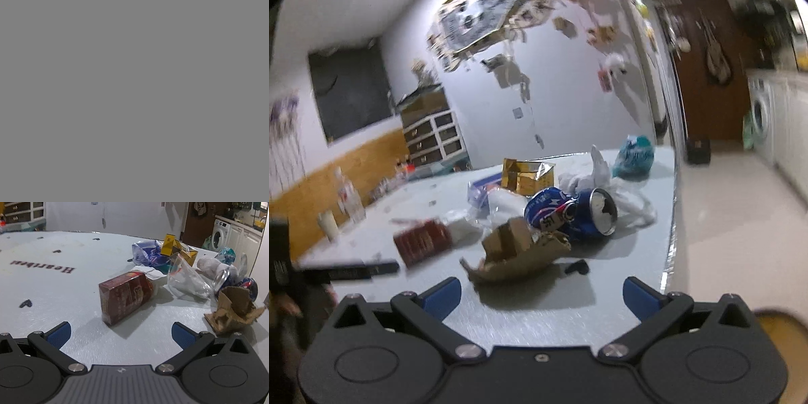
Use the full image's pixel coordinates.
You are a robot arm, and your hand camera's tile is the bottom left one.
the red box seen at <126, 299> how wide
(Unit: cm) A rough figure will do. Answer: 6 centimeters
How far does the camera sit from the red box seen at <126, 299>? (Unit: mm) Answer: 216 millimeters
